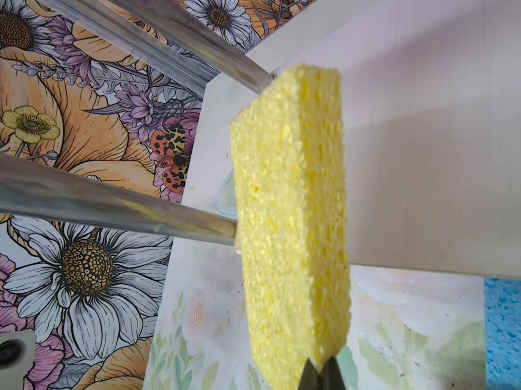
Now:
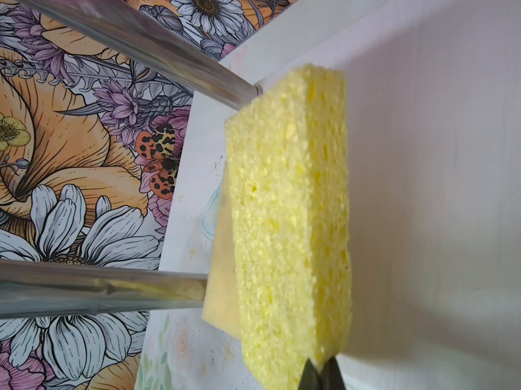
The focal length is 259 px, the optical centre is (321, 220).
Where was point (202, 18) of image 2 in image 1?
[215, 30]
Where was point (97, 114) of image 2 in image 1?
[117, 114]
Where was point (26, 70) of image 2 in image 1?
[58, 74]
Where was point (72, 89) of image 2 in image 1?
[97, 91]
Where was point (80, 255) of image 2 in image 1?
[99, 241]
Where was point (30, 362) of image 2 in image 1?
[51, 340]
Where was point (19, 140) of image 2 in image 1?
[50, 135]
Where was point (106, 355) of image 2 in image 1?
[119, 337]
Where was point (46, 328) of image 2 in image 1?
[66, 308]
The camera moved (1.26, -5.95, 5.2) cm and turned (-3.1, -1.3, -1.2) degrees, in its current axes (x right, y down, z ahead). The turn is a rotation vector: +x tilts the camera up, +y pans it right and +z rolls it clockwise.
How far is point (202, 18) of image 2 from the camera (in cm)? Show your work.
Same point in image 1: (215, 30)
Lens distortion: small, but non-square pixels can throw off triangulation
Depth ~ 44.3 cm
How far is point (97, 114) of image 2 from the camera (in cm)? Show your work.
Same point in image 1: (117, 114)
Lens distortion: small, but non-square pixels can throw off triangulation
Depth ~ 48.7 cm
